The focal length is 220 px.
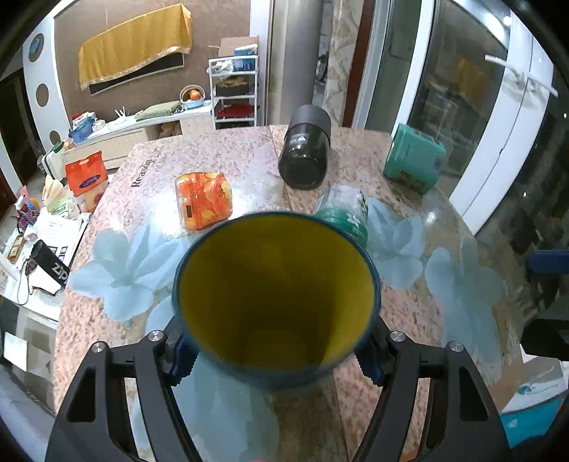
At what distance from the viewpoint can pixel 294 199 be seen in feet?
0.998

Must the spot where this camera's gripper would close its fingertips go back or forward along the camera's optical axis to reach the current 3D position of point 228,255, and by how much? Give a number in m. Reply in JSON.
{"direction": "back", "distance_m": 0.032}

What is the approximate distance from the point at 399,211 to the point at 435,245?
7.8 cm

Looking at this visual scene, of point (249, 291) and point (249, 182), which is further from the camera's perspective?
point (249, 182)

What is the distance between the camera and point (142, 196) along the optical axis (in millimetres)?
297

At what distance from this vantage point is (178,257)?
23.4 centimetres

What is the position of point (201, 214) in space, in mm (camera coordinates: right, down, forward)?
(-84, -24, 222)

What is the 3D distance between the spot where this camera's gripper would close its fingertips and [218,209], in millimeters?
138

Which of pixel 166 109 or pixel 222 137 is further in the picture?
pixel 166 109

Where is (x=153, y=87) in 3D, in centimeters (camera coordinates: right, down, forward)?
(-114.0, -133.9, 136.5)

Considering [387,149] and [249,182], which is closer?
[249,182]

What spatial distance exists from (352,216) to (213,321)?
0.154 m

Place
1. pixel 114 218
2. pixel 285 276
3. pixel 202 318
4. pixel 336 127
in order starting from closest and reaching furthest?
pixel 202 318 < pixel 285 276 < pixel 114 218 < pixel 336 127

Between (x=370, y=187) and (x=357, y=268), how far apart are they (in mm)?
292

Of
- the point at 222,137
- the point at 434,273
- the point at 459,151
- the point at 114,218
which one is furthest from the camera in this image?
the point at 459,151

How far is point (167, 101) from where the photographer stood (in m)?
1.512

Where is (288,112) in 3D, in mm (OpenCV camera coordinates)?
(59, -914, 1424)

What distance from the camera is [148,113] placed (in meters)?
1.332

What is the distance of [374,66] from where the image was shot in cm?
103.8

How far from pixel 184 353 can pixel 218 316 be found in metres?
0.035

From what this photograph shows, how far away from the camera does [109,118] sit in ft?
4.768

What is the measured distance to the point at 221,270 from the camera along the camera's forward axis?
0.099 metres

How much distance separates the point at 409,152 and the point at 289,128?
0.665ft

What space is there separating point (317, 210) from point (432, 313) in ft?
0.610

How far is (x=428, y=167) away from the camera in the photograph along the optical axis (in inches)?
11.12

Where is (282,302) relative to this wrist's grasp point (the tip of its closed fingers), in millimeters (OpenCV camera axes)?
(2, 7, 6)

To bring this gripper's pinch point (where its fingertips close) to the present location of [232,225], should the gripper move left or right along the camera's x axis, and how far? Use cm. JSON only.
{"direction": "left", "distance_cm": 2.0}
